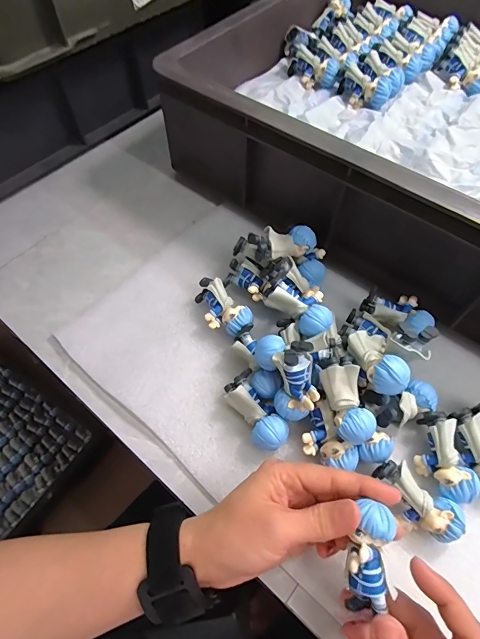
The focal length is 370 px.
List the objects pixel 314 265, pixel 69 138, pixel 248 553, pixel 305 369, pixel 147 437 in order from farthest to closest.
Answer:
pixel 69 138 > pixel 314 265 > pixel 147 437 > pixel 305 369 > pixel 248 553

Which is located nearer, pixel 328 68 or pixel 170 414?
pixel 170 414

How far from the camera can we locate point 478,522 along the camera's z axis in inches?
10.70

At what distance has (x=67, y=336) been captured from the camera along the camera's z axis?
34.4 centimetres

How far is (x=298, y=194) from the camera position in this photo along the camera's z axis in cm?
43.0

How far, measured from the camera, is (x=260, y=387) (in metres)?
0.30

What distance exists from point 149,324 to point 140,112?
33.1 centimetres

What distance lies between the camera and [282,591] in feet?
0.82

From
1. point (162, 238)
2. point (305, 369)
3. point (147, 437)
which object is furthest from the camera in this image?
point (162, 238)

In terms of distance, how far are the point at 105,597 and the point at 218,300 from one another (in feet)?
0.75

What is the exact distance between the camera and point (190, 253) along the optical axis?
40.0 cm

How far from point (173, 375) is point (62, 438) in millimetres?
800

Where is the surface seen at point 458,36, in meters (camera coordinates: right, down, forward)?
(0.266, -0.344, 0.466)

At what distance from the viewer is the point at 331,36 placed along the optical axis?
0.47 metres

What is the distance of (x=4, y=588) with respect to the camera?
220 mm

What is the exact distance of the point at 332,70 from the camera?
43.4 cm

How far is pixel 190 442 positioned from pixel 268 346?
10.0 centimetres

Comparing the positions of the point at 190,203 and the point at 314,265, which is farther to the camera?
the point at 190,203

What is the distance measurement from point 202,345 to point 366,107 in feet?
1.08

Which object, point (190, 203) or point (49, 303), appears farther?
point (190, 203)

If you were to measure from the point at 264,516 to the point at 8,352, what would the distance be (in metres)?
1.14

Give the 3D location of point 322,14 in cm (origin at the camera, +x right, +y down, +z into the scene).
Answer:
(10.6, -39.2, 49.0)

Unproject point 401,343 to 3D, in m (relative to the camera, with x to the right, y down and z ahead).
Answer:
(0.118, 0.018, 0.275)
